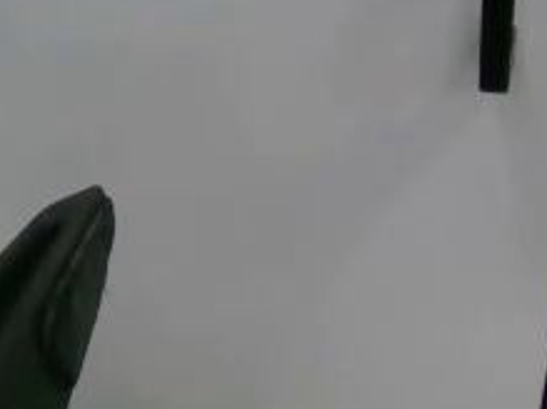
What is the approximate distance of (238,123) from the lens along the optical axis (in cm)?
37.4

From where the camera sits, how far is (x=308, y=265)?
0.412 metres

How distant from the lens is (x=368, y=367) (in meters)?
0.442

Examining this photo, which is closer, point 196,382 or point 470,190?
point 470,190

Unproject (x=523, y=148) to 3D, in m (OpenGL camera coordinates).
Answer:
(0.103, 0.023, -0.326)

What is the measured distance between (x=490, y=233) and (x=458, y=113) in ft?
0.208

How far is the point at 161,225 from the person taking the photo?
43.0 centimetres

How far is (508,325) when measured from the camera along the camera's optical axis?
1.271 feet

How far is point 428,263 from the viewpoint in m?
0.382

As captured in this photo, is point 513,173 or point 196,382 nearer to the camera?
point 513,173

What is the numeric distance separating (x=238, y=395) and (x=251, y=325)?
64 millimetres

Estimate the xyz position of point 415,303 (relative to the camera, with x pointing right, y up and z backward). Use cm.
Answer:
(7.2, -4.9, -40.1)

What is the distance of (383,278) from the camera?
0.399m

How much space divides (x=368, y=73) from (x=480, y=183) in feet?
0.224

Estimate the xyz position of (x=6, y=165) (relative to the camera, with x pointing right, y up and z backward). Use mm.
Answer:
(-134, 19, -435)

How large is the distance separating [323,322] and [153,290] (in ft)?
0.323

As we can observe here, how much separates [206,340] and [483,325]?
0.165 metres

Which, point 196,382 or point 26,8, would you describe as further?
point 196,382

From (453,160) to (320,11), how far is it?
0.084 meters

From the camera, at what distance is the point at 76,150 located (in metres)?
0.416

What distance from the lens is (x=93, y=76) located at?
1.264ft
